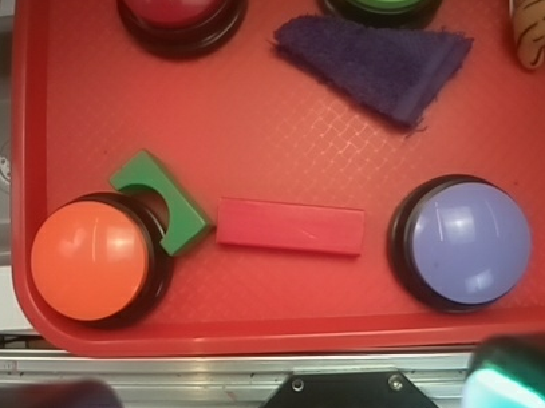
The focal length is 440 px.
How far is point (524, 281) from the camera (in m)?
0.285
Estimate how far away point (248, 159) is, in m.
0.286
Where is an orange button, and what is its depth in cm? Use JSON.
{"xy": [90, 250], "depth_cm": 25.1}
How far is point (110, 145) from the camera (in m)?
0.287
